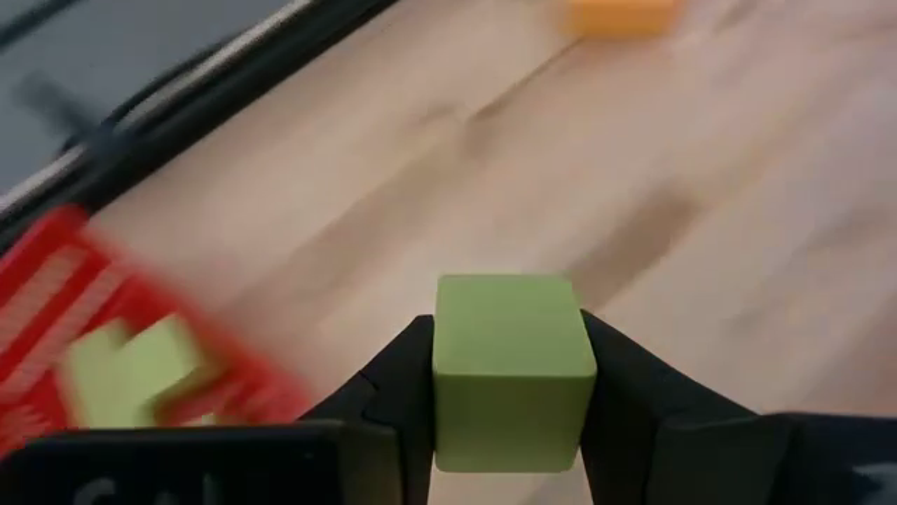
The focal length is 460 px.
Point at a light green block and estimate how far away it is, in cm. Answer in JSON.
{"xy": [515, 371], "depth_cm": 7.9}
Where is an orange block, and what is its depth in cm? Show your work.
Location: (634, 20)
Endpoints: (569, 18), (674, 18)
Apparent size = 674 − 569 = 105 px
Actual size ≈ 6.1 cm
Distance = focal length × actual size ÷ apparent size = 460 × 6.1 ÷ 105 = 26.7 cm
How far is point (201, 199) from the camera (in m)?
0.262
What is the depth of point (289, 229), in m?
0.256
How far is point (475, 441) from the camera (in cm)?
8.8
